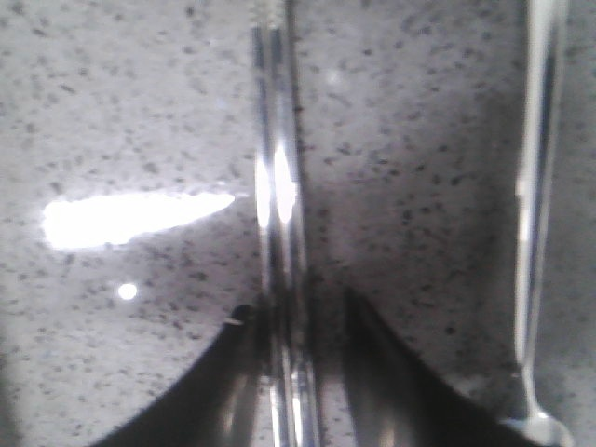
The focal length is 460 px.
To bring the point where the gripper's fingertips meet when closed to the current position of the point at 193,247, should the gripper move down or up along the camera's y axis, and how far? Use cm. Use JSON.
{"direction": "up", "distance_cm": 2.3}

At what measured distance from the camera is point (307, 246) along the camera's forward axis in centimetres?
11.9

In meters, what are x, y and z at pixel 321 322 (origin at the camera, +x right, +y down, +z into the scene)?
(0.007, 0.030, 0.125)

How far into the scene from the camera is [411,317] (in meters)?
0.124

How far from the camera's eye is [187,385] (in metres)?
0.078

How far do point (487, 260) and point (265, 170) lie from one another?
0.062 m

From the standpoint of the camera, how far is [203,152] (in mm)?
114

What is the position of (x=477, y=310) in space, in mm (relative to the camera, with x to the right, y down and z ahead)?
(48, 26, 123)

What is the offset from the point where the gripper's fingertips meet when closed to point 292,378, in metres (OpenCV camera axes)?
(-0.004, 0.015, 0.012)

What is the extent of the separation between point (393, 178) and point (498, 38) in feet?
0.129

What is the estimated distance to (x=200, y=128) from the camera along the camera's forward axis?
0.369 feet

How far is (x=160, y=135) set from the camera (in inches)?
4.46

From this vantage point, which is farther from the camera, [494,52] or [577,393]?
[577,393]

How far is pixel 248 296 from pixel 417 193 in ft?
0.171

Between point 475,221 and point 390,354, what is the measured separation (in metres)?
0.048

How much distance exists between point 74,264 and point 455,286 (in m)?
0.101

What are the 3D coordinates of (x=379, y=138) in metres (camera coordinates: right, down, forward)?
(0.021, -0.018, 0.112)

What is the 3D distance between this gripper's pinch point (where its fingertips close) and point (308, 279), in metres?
0.015

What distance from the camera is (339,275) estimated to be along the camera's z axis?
12.1 cm

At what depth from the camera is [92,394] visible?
0.132m

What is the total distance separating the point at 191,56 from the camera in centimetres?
10.9

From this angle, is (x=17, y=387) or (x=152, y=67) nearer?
(x=152, y=67)

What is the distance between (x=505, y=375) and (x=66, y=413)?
0.125 m

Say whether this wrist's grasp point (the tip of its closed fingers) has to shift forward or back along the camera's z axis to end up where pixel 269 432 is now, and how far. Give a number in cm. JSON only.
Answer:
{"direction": "forward", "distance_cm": 1.8}
